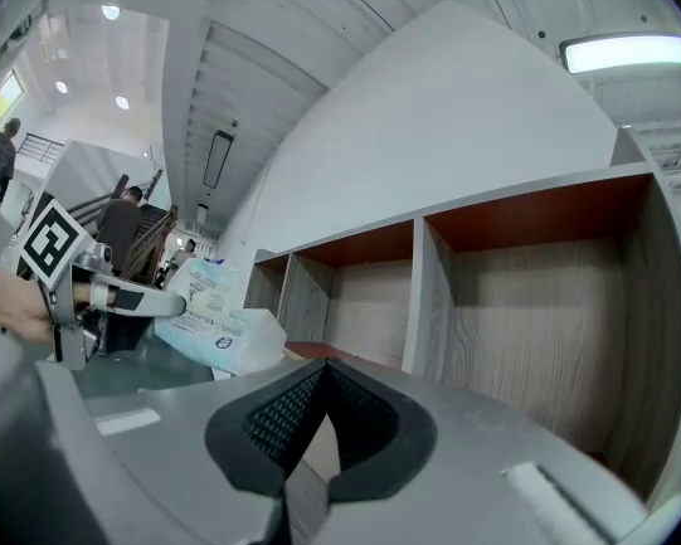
Checking: how far is the pack at (222, 325) from my camera right now? 167 millimeters
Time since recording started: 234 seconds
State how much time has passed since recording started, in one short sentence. 234 seconds have passed since recording started.
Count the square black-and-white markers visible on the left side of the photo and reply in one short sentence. There is one square black-and-white marker.
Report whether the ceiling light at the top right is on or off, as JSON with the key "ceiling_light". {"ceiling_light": "on"}
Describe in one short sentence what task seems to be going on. Someone seems to be using hand-held grippers to move a white and light-blue plastic pack at a shelf.
How far is the pack at (222, 325) from the point at (472, 336)? 319 millimeters
